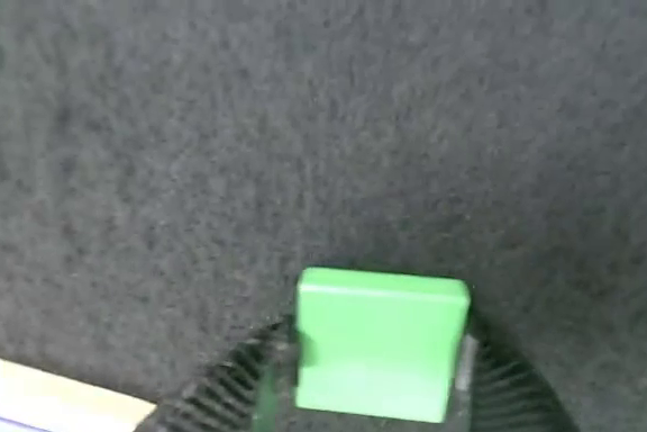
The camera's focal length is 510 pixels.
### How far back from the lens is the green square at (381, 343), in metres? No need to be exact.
0.11 metres

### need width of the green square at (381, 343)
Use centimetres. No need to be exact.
4 centimetres

